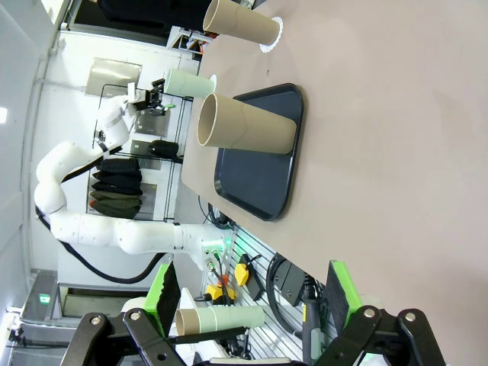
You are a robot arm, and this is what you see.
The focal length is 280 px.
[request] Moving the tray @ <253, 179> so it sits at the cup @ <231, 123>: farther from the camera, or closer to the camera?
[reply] Closer
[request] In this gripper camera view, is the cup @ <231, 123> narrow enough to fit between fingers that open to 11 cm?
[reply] Yes
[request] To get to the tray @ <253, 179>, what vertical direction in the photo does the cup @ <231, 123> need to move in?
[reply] Down
